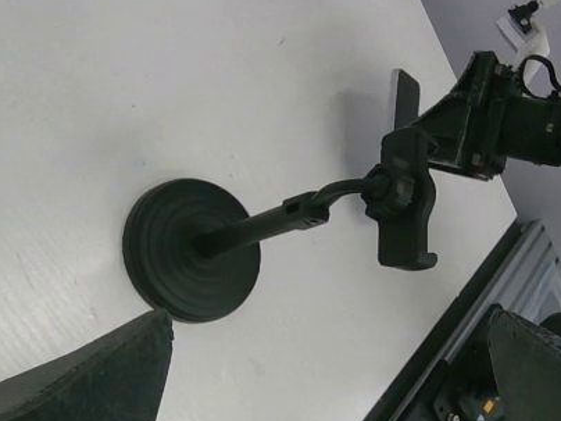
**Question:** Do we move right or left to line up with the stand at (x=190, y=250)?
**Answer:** left

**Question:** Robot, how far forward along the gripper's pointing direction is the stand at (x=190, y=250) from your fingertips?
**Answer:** approx. 0.183 m

